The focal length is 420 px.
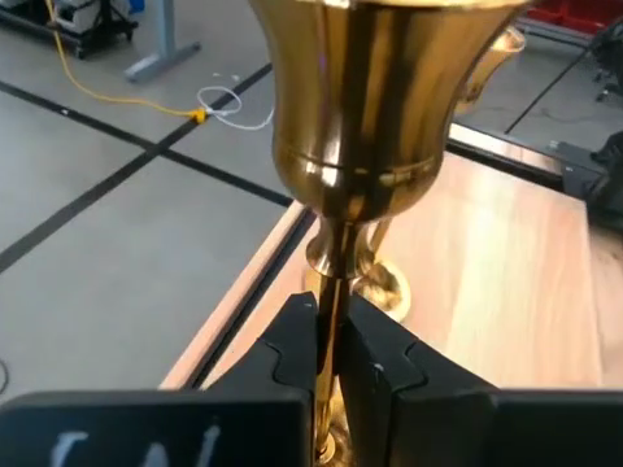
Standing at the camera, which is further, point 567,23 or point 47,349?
point 567,23

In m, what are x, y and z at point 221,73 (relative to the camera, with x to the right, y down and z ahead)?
(-0.570, -1.006, 2.616)

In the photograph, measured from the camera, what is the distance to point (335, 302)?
0.294ft

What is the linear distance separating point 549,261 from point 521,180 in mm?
104

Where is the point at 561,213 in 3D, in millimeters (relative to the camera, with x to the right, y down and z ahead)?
(210, -17, 364)

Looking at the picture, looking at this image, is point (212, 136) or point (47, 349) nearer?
point (47, 349)

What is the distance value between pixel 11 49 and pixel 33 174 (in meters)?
1.244

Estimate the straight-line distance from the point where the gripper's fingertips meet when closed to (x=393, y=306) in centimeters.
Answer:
15.1

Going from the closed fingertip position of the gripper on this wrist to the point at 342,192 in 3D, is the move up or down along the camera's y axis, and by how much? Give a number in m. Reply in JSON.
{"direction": "up", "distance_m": 0.027}

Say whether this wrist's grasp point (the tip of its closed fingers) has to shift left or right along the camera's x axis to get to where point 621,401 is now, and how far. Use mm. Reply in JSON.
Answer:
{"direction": "right", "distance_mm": 22}

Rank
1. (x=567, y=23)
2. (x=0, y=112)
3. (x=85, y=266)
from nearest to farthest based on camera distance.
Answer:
(x=85, y=266) < (x=0, y=112) < (x=567, y=23)

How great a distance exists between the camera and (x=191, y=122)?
7.127 feet

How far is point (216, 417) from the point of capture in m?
0.035

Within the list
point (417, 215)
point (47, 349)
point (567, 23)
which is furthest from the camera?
point (567, 23)

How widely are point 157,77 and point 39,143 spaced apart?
33.70 inches

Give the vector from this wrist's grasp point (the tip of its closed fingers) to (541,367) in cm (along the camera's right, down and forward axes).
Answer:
(12.7, 5.7, 13.6)

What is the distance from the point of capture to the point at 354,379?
0.269 ft

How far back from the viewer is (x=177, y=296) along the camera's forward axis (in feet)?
4.578

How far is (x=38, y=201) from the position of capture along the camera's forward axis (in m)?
1.589

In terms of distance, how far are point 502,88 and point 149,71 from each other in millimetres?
2527

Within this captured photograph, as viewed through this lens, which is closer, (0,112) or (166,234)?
(166,234)

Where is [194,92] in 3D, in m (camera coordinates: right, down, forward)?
(-0.681, -0.812, 2.392)

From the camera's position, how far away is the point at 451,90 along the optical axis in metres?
0.063

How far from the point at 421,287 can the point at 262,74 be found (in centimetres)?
268.6

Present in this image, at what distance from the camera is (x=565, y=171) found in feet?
2.219

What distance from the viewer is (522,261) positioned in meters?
0.309

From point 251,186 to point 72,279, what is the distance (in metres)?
0.830
